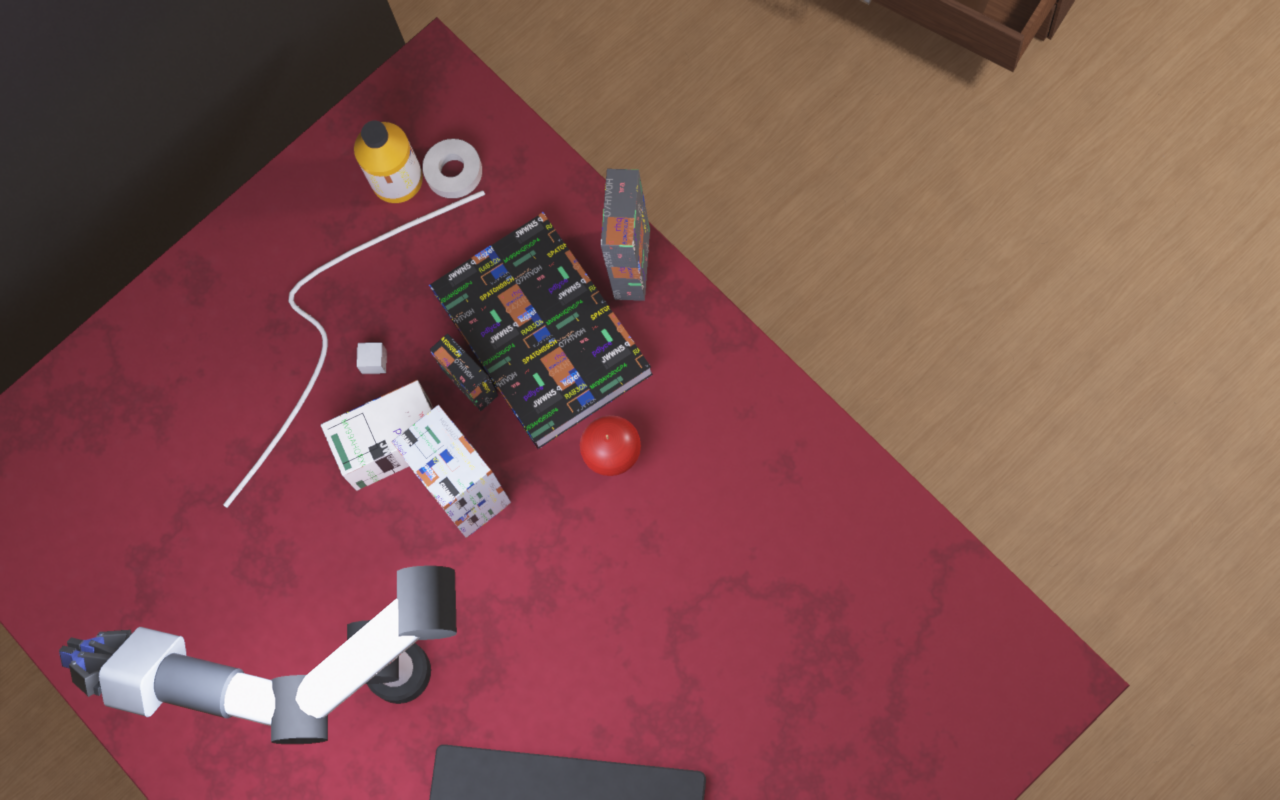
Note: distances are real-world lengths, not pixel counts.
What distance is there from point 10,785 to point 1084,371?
5.951 ft

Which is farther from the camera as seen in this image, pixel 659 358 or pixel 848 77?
pixel 848 77

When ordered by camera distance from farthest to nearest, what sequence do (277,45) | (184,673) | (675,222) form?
(675,222) → (277,45) → (184,673)

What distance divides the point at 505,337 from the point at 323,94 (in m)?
0.64

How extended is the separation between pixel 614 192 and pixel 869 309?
1036 mm

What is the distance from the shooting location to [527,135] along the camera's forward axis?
2.31m

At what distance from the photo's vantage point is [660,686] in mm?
2106

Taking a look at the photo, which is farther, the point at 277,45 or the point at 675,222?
the point at 675,222

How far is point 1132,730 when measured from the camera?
2.82 meters

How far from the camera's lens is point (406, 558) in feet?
7.12

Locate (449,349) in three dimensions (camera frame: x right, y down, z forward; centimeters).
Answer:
(-21.9, -5.8, 215.3)

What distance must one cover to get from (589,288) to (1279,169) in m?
1.41

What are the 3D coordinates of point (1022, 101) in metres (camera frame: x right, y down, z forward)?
(0.639, -0.499, 3.121)

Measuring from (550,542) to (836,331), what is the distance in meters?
1.00

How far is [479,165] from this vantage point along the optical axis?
7.494 feet

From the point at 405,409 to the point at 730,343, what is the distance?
1.283 feet

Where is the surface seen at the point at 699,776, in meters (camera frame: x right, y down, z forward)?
(0.066, 0.416, 2.062)

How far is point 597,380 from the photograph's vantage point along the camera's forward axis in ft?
7.16

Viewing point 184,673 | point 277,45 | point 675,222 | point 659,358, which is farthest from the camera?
point 675,222

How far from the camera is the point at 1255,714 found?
280.9 centimetres

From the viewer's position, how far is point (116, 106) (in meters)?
2.31

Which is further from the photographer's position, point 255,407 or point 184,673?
point 255,407

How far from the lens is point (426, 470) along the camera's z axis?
2.04 metres
